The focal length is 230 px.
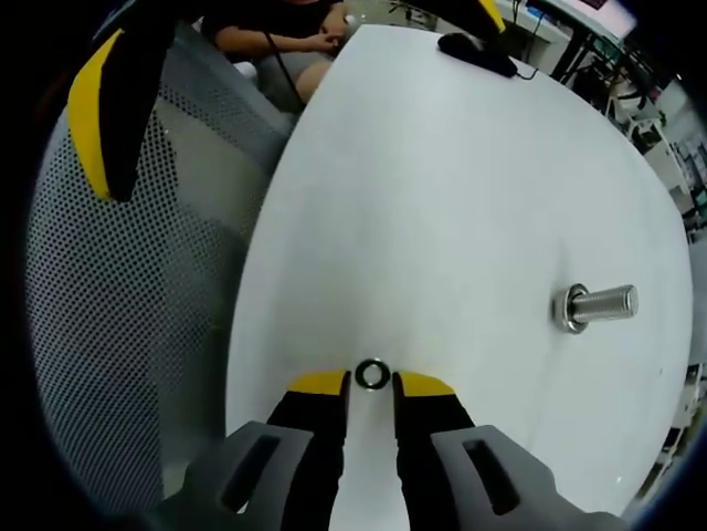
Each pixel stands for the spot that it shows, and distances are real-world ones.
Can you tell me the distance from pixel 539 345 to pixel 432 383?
97mm

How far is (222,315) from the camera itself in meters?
0.150

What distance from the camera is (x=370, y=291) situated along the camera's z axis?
0.437 ft

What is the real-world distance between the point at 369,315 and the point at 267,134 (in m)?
0.154

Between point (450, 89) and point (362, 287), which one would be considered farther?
point (450, 89)

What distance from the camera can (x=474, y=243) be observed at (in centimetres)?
13.7

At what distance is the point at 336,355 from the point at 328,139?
0.493ft

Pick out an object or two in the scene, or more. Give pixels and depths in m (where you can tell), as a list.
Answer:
- small metal washer (372,374): 0.124 m
- grey mesh chair (166,277)
- black mouse (475,50)

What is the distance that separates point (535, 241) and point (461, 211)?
0.210 ft

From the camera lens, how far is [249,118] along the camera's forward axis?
0.131 m

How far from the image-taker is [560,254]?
135 millimetres

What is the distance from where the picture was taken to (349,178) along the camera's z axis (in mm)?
149

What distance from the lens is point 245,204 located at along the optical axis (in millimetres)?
161

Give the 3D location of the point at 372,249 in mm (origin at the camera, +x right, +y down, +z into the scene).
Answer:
(6, -12, 138)

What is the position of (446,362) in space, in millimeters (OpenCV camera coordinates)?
(49, 54, 124)

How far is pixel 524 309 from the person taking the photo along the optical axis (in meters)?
0.128

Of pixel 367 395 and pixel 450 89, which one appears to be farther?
pixel 450 89
